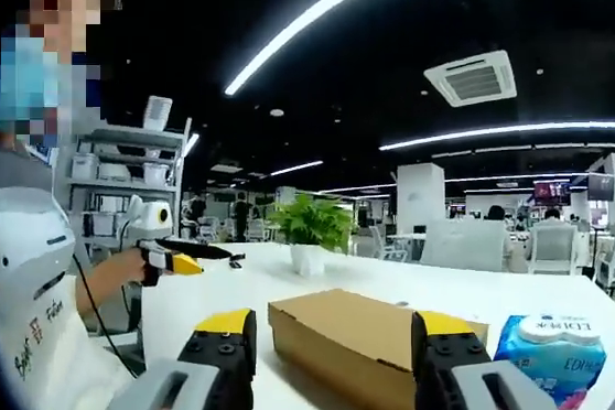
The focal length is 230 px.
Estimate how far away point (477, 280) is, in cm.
74.3
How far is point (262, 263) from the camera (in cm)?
109.1
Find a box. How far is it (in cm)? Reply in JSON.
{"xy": [347, 337], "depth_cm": 24.2}
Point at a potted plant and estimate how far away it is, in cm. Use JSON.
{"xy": [313, 226], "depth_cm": 89.2}
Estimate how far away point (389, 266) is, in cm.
112.3
